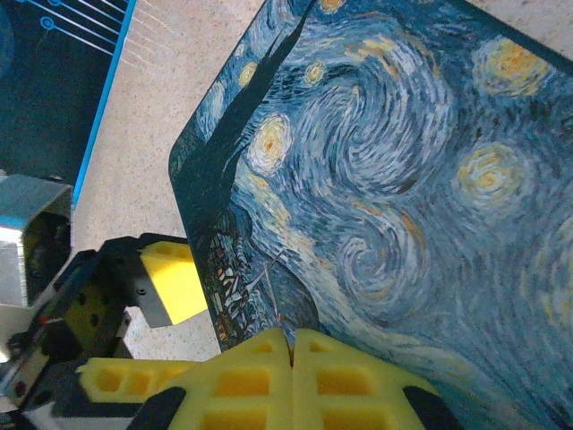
[request] Who's closer to the camera, pixel (82, 89) or pixel (301, 349)?
[reply] pixel (301, 349)
[request] which one closer to camera, pixel (427, 270) or pixel (267, 133)?
[reply] pixel (427, 270)
[request] So how far is pixel (301, 349) from pixel (460, 51)? In cm, please. A rough figure will do. Say it as you would aloud.
[reply] eight centimetres
[request] am i right that pixel (96, 108) is further from camera than pixel (460, 51)
Return a boolean.
[reply] true
[request] What is the depth value of pixel (89, 221)? In cm, please. A rough figure will do. Say it as you would aloud.
[reply] fifty centimetres
[request] Kindly provide the distance between pixel (427, 270) and pixel (82, 89). In cm, please. A rough figure will do. Say it as you would aloud.
[reply] sixty-eight centimetres
[request] How far is it from pixel (96, 108) over to pixel (267, 133)? In cm, please. A rough figure will do. Say it as you would aloud.
[reply] sixty-one centimetres
